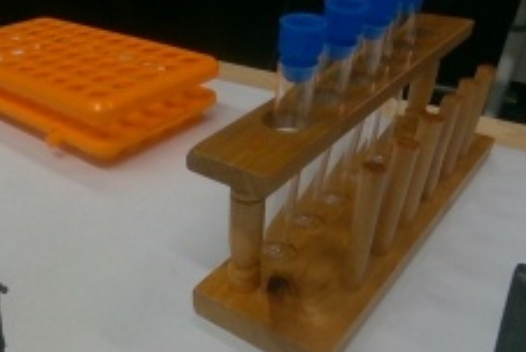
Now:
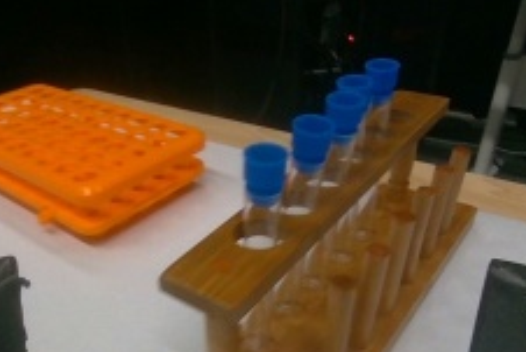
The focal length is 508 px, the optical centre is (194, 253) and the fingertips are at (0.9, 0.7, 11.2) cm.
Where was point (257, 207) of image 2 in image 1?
[289, 90]
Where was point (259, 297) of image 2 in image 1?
[292, 172]
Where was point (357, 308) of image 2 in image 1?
[385, 201]
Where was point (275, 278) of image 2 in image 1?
[306, 160]
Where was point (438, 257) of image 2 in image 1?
[457, 179]
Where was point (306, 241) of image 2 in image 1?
[334, 131]
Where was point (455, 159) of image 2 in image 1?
[479, 75]
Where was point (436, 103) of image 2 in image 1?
[461, 24]
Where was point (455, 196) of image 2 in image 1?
[477, 115]
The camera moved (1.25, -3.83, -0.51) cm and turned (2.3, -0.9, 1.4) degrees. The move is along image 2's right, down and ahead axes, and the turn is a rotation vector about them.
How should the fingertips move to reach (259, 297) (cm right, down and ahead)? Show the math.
In image 1: (292, 172)
Lens distortion: small
With the camera's turn undone = (292, 172) rotated by (-2.3, 0.9, -1.4) degrees = (298, 190)
Parallax in y = 190 - 297 = -107 px
Pixels from centre = 190 - 253 = -63 px
Depth = (focal length * move down - pixels from centre * move ahead) / parallax = (508 * (-3.83) - (-63) * (-0.51)) / (-107) = (-1945.64 - 32.13) / (-107) = -1977.77 / (-107) = 18.5 cm
Right of the camera = (x - centre x) * depth / focal length = (259 - 194) * 18.5 / 508 = 2.4 cm
Down from the camera = (y - centre y) * depth / focal length = (297 - 253) * 18.5 / 508 = 1.6 cm
Offset = (right, down, depth) - fingertips = (2.4, 1.6, 18.5) - (0.9, 0.7, 11.2) = (1.5, 0.9, 7.3) cm
Would the fingertips close on that exact spot? no
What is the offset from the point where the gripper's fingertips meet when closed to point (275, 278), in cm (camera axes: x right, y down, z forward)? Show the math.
In image 1: (306, 160)
Lens distortion: small
With the camera's turn undone = (306, 160) rotated by (-2.3, 0.9, -1.4) degrees = (312, 178)
Parallax in y = 178 - 278 = -100 px
Pixels from centre = 178 - 253 = -75 px
Depth = (focal length * move down - pixels from centre * move ahead) / parallax = (508 * (-3.83) - (-75) * (-0.51)) / (-100) = (-1945.64 - 38.25) / (-100) = -1983.89 / (-100) = 19.8 cm
Right of the camera = (x - centre x) * depth / focal length = (275 - 194) * 19.8 / 508 = 3.2 cm
Down from the camera = (y - centre y) * depth / focal length = (278 - 253) * 19.8 / 508 = 1.0 cm
Offset = (right, down, depth) - fingertips = (3.2, 1.0, 19.8) - (0.9, 0.7, 11.2) = (2.3, 0.3, 8.6) cm
Would the fingertips close on that exact spot? no
